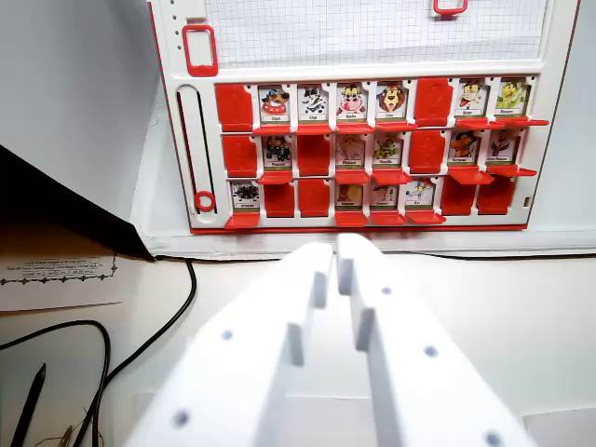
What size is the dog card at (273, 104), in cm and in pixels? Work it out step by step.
Actual size: about 2.9 cm
Endpoints: (273, 86), (273, 123)
Apparent size = 123 - 86 = 37 px
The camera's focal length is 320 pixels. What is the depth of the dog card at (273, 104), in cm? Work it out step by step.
Distance = focal length * actual size / apparent size = 320 * 2.9 / 37 = 25.1 cm
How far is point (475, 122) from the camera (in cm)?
25.8
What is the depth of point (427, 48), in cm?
24.5
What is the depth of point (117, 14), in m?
0.30
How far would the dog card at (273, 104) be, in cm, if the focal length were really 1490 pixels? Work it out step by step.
Distance = focal length * actual size / apparent size = 1490 * 2.9 / 37 = 116.8 cm
